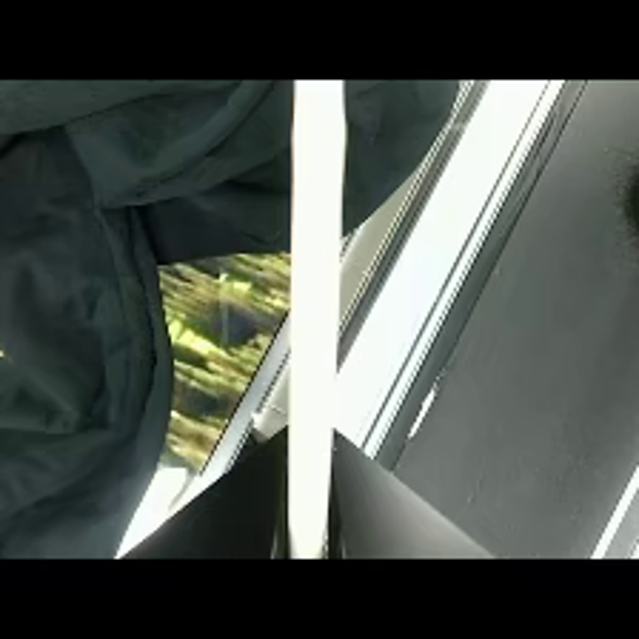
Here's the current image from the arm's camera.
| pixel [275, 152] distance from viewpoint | 34 cm. |
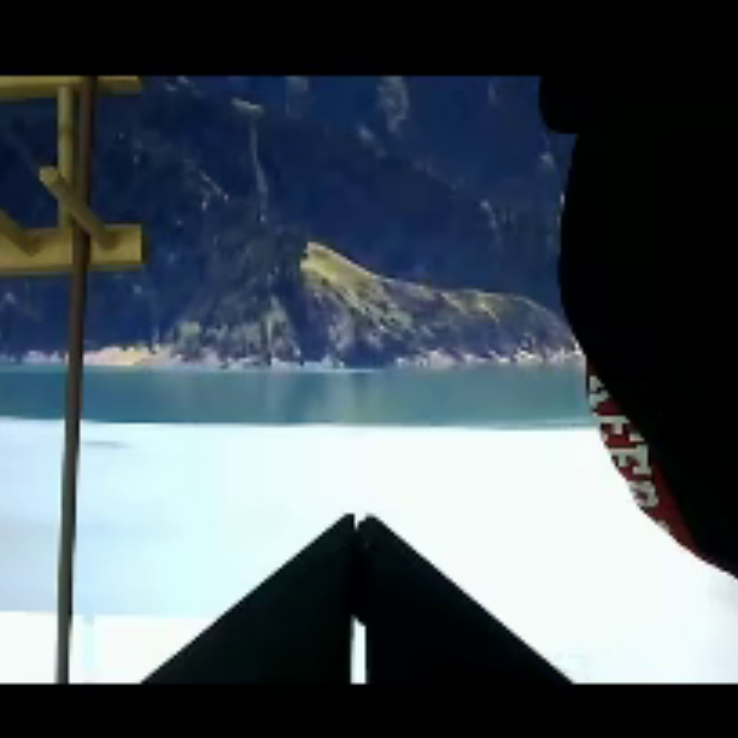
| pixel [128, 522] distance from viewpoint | 43 cm. |
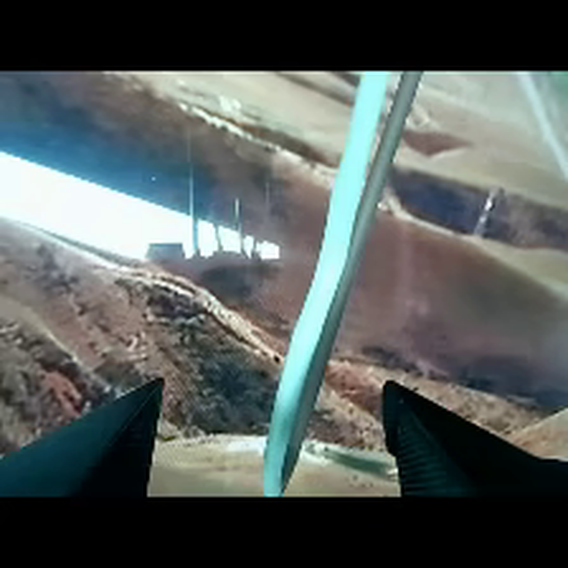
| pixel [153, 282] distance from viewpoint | 25 cm. |
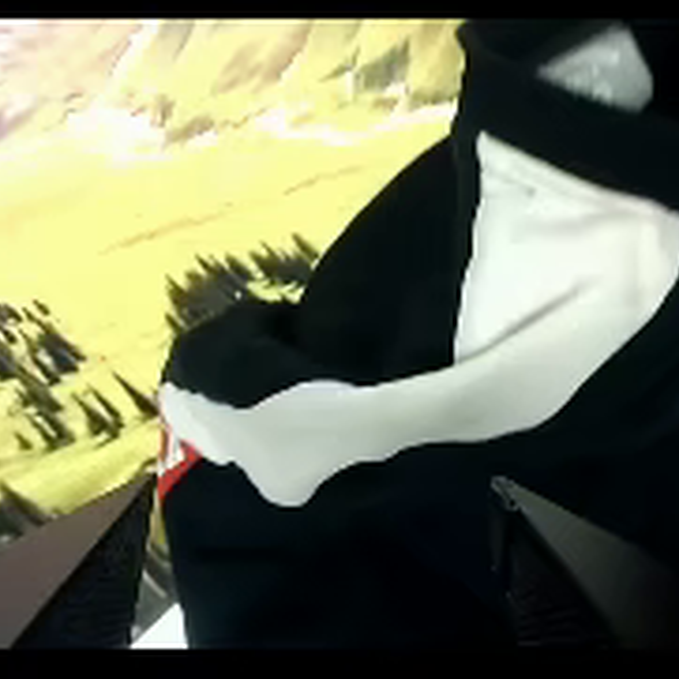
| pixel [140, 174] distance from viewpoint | 49 cm. |
